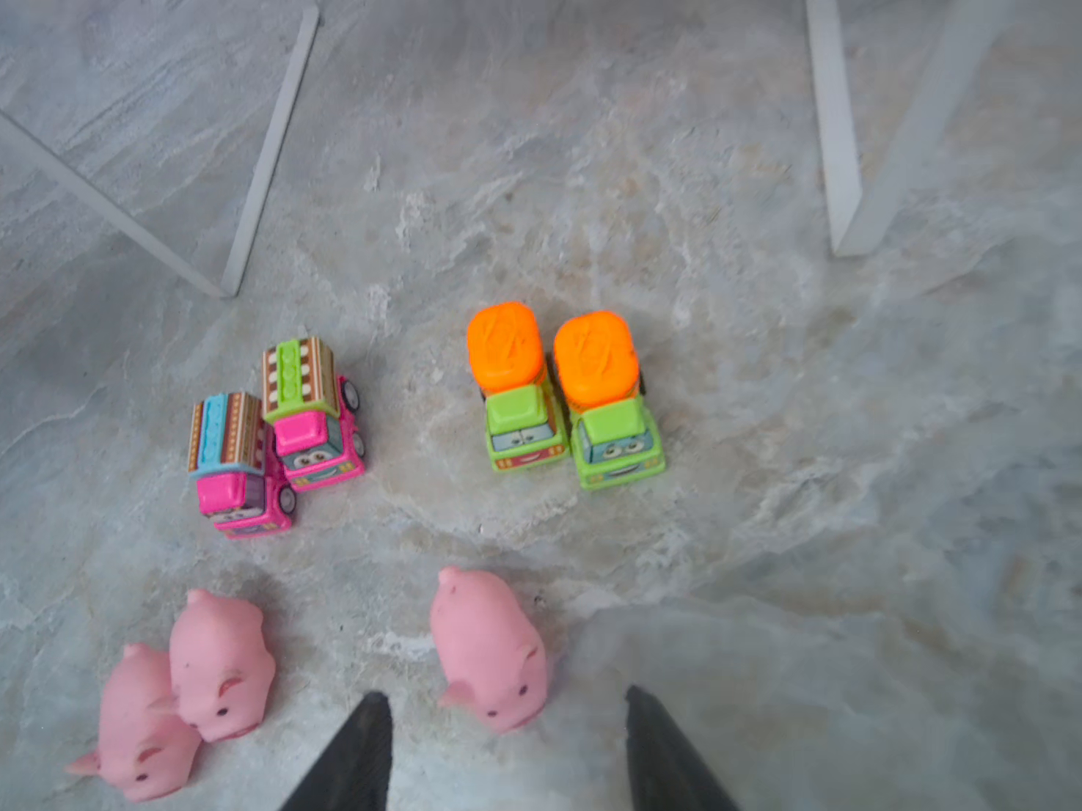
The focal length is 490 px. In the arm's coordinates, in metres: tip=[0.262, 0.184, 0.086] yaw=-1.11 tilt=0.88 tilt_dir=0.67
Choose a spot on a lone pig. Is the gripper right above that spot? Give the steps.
Lone pig: pixel (489, 647)
Going straight down, the gripper lands at: (560, 690)
Gap right in the image ≈ -0.017 m
Gap up in the image ≈ 0.013 m
Image right, in the arm's axes = (cos(yaw), sin(yaw)) = (cos(-1.11), sin(-1.11)) = (0.445, -0.896)
Image up, in the arm's axes = (-sin(yaw), cos(yaw)) = (0.896, 0.445)
Move = gap right · image right + gap up · image up = -0.017 · (0.445, -0.896) + 0.013 · (0.896, 0.445) = (0.004, 0.021) m
Target = tip + move = (0.262, 0.184) + (0.004, 0.021) = (0.266, 0.205) m
Length of the move = √(0.004² + 0.021²) = 0.021 m
Lined up (within 0.02 m)? 0.021 ≥ 0.02, so no
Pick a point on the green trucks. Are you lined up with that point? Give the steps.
Green trucks: pixel (576, 394)
Going straight down, the gripper lands at: (560, 690)
Gap right in the image ≈ 0.014 m
Gap up in the image ≈ 0.082 m
Image right, in the arm's axes = (cos(yaw), sin(yaw)) = (cos(-1.11), sin(-1.11)) = (0.445, -0.896)
Image up, in the arm's axes = (-sin(yaw), cos(yaw)) = (0.896, 0.445)
Move = gap right · image right + gap up · image up = 0.014 · (0.445, -0.896) + 0.082 · (0.896, 0.445) = (0.080, 0.024) m
Target = tip + move = (0.262, 0.184) + (0.080, 0.024) = (0.342, 0.208) m
Length of the move = √(0.080² + 0.024²) = 0.084 m
Lined up (within 0.02 m)? 0.084 ≥ 0.02, so no
